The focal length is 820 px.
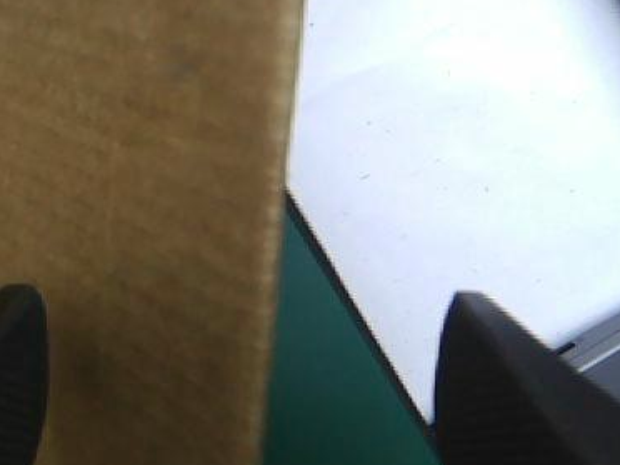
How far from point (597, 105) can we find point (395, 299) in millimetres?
94

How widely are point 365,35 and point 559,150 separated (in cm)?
7.9

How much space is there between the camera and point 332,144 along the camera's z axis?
26.5 centimetres

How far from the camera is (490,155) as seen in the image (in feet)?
0.921

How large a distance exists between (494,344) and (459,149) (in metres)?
0.179

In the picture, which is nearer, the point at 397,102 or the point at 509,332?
the point at 509,332

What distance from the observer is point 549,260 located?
29.5 centimetres

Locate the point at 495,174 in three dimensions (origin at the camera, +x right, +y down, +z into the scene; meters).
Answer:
(0.062, -0.020, 0.283)

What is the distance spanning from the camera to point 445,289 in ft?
0.942

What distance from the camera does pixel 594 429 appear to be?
0.089 m

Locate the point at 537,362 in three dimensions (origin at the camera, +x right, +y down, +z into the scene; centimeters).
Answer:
(2.6, 1.5, 10.2)

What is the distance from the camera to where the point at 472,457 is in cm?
11.3

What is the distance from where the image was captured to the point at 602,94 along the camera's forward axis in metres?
0.283

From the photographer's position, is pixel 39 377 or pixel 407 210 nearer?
pixel 39 377

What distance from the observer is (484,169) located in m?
0.282

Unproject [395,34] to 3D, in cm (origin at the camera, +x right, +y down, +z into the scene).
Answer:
(2.8, -6.3, 26.2)

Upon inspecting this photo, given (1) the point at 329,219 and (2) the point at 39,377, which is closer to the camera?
(2) the point at 39,377

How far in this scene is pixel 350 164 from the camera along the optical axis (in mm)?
269

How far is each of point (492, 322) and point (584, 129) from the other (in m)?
0.192

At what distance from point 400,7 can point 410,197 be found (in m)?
0.062

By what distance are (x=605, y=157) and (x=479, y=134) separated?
4.6cm
